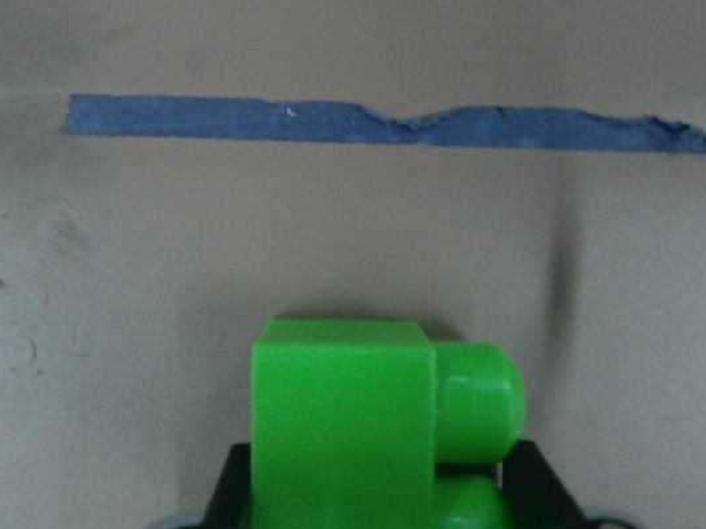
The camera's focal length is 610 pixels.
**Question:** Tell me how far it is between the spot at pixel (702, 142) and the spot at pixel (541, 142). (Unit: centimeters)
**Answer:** 4.0

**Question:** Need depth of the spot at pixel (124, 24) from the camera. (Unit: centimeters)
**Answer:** 15.0

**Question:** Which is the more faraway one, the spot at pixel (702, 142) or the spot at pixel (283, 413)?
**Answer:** spot at pixel (702, 142)

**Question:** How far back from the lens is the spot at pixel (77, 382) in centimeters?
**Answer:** 15.8

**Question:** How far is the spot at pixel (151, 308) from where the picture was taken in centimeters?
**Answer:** 15.6

